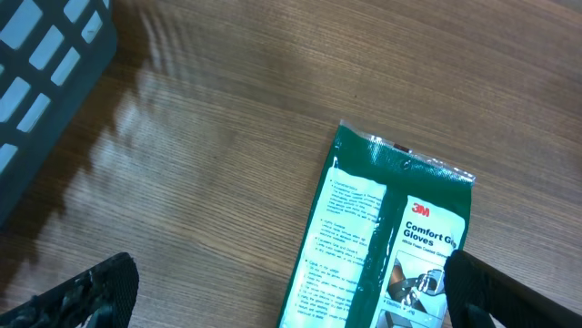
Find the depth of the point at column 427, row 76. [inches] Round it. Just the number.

12

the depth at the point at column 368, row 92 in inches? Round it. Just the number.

11

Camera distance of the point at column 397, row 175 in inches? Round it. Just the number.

10

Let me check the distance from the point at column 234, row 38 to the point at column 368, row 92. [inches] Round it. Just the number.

5

